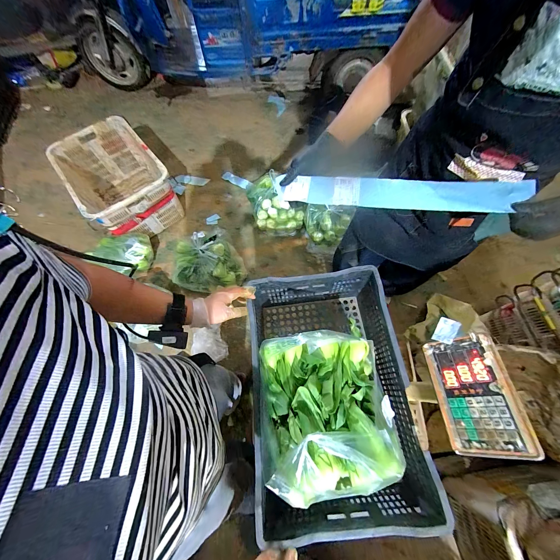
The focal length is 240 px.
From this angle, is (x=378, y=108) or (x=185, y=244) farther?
(x=185, y=244)

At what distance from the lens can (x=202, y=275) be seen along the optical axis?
3.868ft

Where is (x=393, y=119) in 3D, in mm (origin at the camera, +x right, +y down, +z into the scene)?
(746, -1059, 1571)

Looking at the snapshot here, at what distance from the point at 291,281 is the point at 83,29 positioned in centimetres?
251.7

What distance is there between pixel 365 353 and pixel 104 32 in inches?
102.59

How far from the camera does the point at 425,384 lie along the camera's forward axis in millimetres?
766

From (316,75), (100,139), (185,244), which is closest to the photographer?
(185,244)

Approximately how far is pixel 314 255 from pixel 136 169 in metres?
1.38

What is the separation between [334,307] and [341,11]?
1.70 m

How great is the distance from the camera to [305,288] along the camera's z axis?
77.7cm

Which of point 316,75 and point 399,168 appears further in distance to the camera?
point 316,75

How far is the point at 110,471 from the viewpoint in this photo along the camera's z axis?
0.18 meters

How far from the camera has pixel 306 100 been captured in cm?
208.9

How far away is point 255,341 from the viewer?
65.8 cm

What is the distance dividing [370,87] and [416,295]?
118.9cm

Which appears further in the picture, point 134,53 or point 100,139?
point 134,53

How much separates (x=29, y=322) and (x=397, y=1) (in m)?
2.08

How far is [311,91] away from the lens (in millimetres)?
2074

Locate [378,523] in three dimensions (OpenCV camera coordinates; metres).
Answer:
(0.206, 0.509, 0.498)

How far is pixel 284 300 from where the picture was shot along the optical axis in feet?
2.81

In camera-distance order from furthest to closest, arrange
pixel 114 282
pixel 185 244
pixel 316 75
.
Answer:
pixel 316 75 > pixel 185 244 > pixel 114 282

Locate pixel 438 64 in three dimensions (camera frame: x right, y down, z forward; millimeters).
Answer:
(740, -1006, 1113)

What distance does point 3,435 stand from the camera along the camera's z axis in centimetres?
14.0
